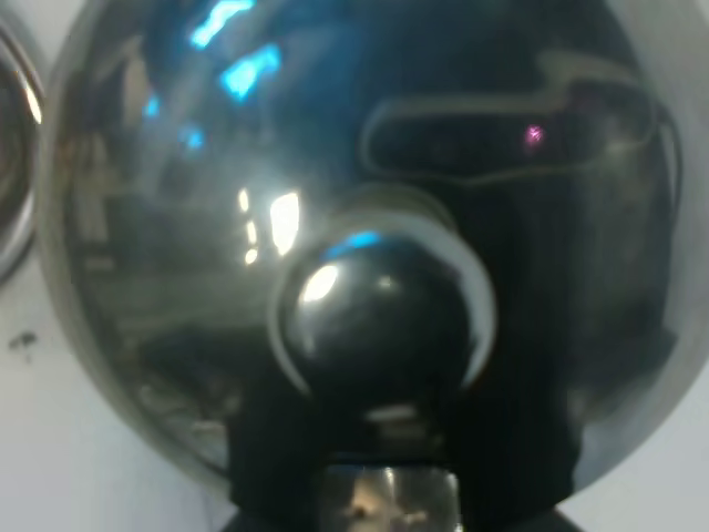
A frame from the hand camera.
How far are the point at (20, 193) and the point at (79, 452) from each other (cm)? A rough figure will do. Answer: approx 8 centimetres
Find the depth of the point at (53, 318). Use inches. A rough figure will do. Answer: Depth: 7 inches.
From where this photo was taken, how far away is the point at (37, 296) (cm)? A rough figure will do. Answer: 18 centimetres from the camera.
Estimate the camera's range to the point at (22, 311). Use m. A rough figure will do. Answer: Around 0.18 metres.
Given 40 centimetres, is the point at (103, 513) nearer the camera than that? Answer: Yes
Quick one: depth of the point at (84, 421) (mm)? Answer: Maybe 197 millimetres.
